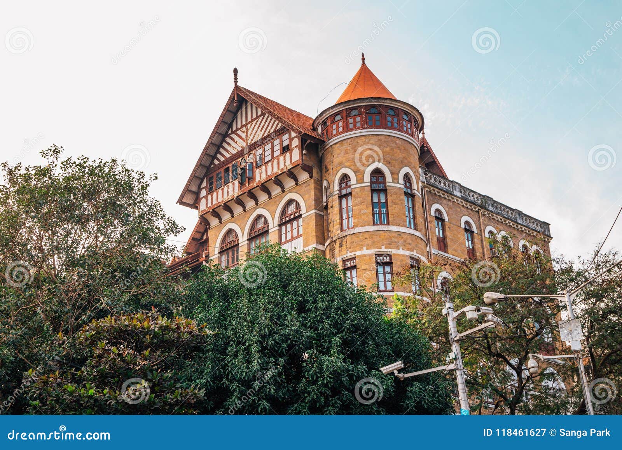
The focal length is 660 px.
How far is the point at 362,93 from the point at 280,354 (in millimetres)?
17779

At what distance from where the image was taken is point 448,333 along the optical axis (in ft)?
82.4

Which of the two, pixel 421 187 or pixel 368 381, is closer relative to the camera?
pixel 368 381

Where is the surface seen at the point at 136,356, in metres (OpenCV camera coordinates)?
(-4.55, 3.43, 17.06)

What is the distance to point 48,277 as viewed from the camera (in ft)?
68.5

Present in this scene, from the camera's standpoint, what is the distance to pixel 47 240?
21.1 meters

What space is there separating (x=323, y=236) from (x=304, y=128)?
6.02m

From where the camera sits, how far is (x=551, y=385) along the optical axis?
1336 inches

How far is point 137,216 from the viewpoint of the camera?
22.8m

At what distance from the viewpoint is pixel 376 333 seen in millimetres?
21109

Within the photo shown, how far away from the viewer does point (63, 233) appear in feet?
69.7

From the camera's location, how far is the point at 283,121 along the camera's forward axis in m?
33.8

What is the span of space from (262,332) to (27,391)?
6.95m

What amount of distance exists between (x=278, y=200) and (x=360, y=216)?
580 cm

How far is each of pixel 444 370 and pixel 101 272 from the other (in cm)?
1119

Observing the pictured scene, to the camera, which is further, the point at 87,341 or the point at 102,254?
the point at 102,254

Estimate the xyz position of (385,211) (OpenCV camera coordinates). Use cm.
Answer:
(353, -65, 3108)

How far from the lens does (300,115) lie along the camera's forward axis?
128ft

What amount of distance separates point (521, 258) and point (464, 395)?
11197mm

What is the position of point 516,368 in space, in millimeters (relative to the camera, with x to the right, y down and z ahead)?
(7391, 5174, 23578)
